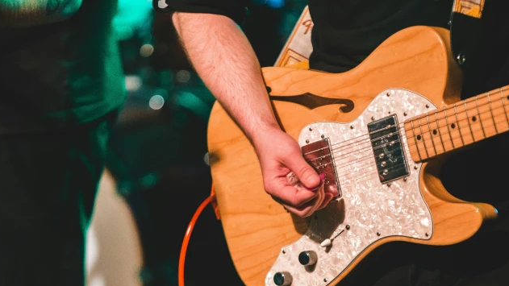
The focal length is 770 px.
How far does the electric guitar @ (369, 159) sit from the white pearl pickguard @ (356, 200)? Use a full sentence. Answer: Measured point to point, the white pearl pickguard @ (356, 200) and the electric guitar @ (369, 159) are 6cm apart.
i need the depth for the spot at (498, 73)
Use a full sentence. Answer: In camera coordinates, the spot at (498, 73) has a depth of 102cm.
Give me the range from the camera to the white pearl pickguard @ (356, 200). Use a full sentence. Answer: Looking through the camera, the white pearl pickguard @ (356, 200) is about 107cm away.
So how far away from us is the natural wood guitar body in this picture? Use a full sentence. Answer: Along the camera's viewing axis, the natural wood guitar body is 107cm out.
What's the spatial distance between the spot at (390, 254) and the natural wood guitar body @ (360, 87)? Use a full sentence. Answer: The direct distance between the spot at (390, 254) and the natural wood guitar body @ (360, 87) works out to 24cm.
camera to the spot at (68, 43) longer than camera to the electric guitar? Answer: yes
